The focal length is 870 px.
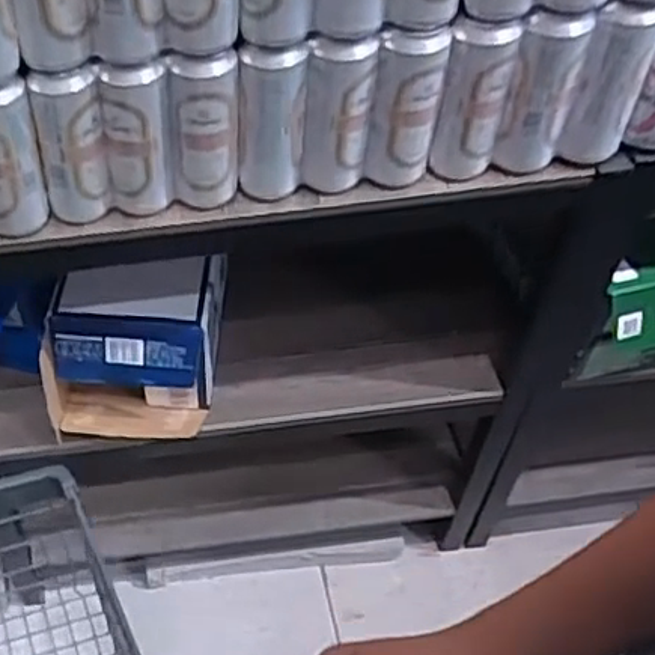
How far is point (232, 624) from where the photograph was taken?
5.079 ft

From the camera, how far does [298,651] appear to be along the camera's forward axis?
60.85 inches

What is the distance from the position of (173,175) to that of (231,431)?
1.484ft

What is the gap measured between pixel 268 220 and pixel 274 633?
0.90m

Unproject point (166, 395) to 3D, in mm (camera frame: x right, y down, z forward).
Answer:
(-236, 100, 1234)

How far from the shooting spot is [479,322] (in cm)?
145.8

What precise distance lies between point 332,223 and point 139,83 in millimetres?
273

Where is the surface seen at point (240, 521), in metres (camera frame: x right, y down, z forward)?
(-0.159, 0.351, 1.527)

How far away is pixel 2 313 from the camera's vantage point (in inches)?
46.27

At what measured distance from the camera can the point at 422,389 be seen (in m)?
1.33

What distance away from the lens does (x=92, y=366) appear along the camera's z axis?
43.99 inches

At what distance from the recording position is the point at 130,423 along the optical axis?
1195 mm

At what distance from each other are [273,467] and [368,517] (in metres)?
0.20

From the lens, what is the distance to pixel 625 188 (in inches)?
50.79

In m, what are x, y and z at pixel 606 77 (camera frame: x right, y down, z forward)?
(0.264, -0.240, 0.973)

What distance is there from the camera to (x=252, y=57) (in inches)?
34.23
